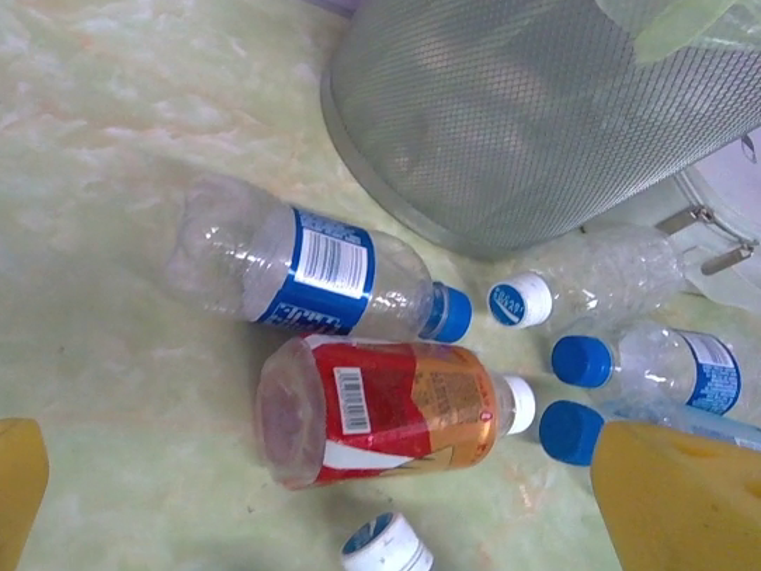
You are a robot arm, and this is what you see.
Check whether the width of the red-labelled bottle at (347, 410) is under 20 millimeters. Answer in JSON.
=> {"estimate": false}
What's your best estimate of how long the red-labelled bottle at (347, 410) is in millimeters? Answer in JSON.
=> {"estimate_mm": 135}
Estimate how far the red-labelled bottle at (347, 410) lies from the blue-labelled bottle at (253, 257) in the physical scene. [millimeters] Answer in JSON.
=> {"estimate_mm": 72}
